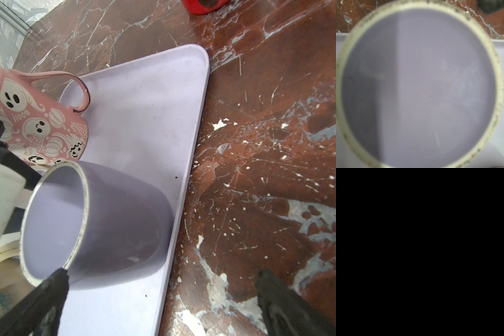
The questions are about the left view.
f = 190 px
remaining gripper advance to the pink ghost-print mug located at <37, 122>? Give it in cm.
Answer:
16.0 cm
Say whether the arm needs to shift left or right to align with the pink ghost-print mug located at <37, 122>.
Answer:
left
